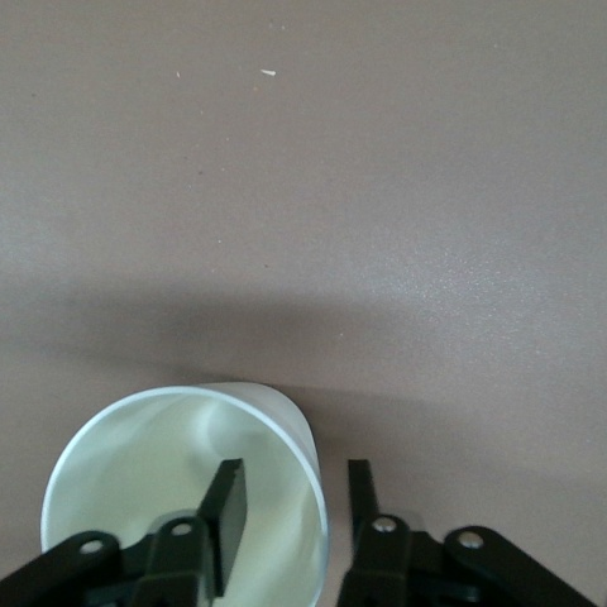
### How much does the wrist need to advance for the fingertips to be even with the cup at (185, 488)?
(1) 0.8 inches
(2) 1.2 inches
(1)

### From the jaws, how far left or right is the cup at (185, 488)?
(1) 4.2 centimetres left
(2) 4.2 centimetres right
(1)

